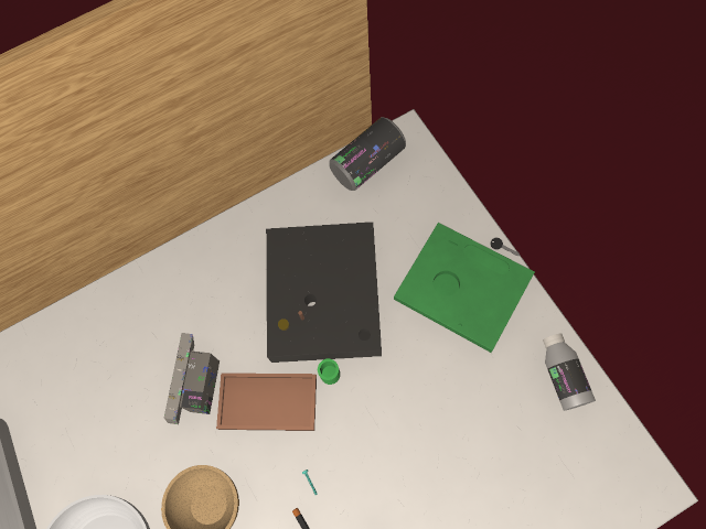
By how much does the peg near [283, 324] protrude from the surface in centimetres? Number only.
0.7

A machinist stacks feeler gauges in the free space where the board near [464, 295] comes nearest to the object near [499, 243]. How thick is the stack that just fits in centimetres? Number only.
1.0

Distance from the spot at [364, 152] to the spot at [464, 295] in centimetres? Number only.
28.2

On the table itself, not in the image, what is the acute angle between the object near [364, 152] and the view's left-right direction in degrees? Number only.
43

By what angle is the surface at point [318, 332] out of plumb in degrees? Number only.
90

